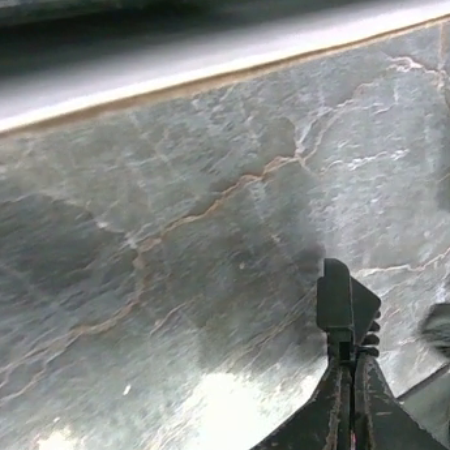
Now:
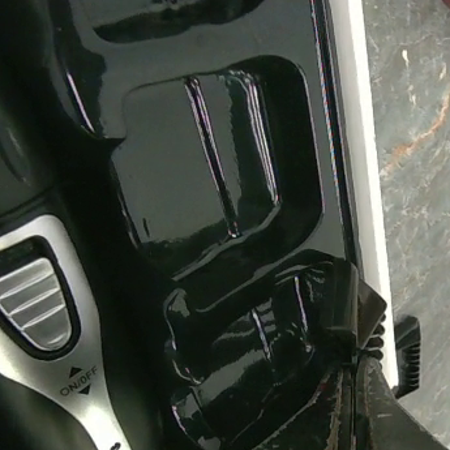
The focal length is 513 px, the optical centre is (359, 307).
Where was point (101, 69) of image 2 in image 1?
out of view
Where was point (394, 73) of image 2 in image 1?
out of view
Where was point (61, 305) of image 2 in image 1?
out of view
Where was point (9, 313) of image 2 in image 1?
out of view
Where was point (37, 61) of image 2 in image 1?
out of view
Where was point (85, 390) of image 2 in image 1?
out of view
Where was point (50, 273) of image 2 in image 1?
out of view
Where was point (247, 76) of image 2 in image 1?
out of view
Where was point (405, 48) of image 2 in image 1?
out of view
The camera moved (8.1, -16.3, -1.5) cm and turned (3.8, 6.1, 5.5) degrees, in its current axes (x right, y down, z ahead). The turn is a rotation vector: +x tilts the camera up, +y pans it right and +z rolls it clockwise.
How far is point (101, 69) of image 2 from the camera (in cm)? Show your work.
Match in image 1: out of view, so can't triangulate
Estimated depth ≈ 9.3 cm
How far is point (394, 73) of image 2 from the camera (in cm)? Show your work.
Match in image 1: out of view, so can't triangulate
Estimated depth ≈ 26.4 cm
